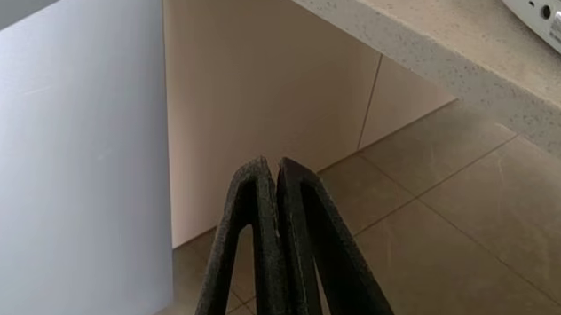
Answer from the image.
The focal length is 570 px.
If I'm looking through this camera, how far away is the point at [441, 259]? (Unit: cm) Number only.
141.9
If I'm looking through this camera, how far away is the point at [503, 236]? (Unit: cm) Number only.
148.9
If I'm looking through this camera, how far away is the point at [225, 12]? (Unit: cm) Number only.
98.2
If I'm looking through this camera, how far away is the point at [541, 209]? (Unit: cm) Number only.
156.9
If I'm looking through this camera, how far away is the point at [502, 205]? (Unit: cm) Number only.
157.1
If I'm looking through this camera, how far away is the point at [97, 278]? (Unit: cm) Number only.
100.7
